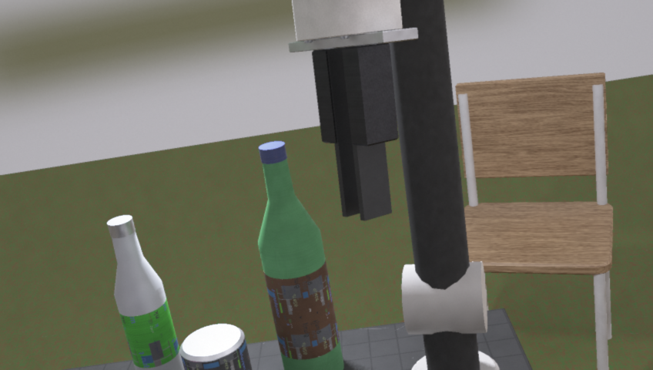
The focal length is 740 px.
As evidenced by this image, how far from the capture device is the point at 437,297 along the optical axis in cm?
76.7

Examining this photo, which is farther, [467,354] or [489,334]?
[489,334]

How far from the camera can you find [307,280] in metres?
0.860

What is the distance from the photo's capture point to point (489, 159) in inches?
88.76

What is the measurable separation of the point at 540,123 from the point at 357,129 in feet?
6.116

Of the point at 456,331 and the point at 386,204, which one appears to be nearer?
the point at 386,204

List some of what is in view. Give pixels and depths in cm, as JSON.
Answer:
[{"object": "bottle", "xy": [142, 303], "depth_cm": 90.2}]

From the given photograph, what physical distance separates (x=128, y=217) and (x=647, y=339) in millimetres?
1915

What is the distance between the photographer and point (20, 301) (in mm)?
3304

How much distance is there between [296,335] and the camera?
882 mm

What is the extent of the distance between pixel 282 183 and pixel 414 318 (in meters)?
0.212

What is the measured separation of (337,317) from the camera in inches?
106.98

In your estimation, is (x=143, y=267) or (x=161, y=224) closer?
(x=143, y=267)

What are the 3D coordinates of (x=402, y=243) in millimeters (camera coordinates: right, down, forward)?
(333, 255, 3235)

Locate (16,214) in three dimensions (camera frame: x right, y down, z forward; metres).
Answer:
(-1.891, 0.181, 4.499)

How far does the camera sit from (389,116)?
1.336 feet

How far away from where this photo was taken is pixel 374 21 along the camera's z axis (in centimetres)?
38.3

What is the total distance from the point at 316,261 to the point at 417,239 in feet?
0.489
